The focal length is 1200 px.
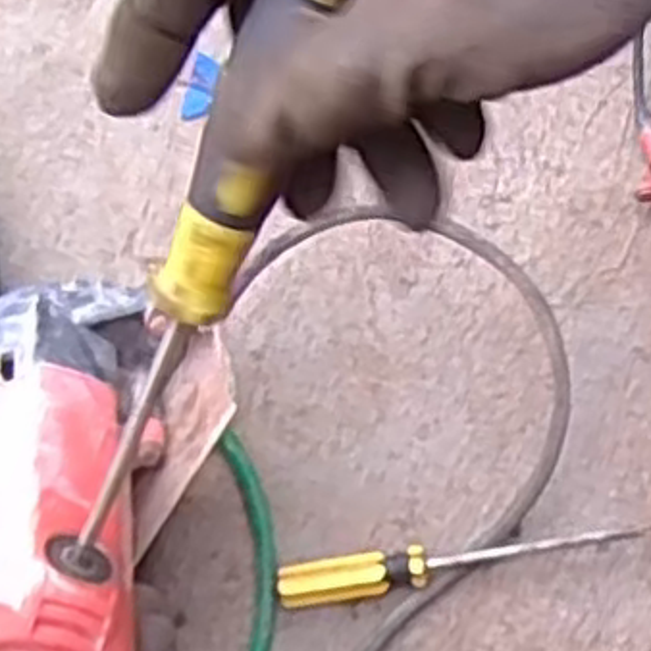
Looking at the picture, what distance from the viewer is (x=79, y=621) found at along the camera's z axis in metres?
0.361

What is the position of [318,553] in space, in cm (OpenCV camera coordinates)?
(-0.3, 10.2, 54.5)

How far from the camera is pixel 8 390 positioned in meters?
0.448

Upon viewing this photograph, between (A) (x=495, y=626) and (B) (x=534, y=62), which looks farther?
(A) (x=495, y=626)

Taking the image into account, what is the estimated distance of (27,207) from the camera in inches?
24.64

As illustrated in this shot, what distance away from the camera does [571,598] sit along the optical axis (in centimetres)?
52.7

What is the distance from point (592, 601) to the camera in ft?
1.722

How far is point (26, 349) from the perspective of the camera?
468mm

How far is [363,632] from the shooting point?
536mm

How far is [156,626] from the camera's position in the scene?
0.422 metres

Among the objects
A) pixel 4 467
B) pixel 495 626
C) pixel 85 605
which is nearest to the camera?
pixel 85 605

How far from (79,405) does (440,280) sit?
0.212 meters

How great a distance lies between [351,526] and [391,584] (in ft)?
0.117

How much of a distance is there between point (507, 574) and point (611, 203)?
0.618 feet

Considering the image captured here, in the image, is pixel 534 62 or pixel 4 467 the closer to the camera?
pixel 534 62

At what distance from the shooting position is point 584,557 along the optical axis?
1.742 ft

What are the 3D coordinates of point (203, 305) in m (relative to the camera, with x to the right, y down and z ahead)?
(-0.032, -0.005, 0.319)

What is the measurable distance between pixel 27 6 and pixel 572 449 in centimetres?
39.0

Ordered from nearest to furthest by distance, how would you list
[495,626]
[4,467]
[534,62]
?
[534,62] < [4,467] < [495,626]

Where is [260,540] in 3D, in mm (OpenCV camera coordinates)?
(-29, 98, 554)

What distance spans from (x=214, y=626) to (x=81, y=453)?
15.8cm

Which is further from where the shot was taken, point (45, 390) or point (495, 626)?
point (495, 626)
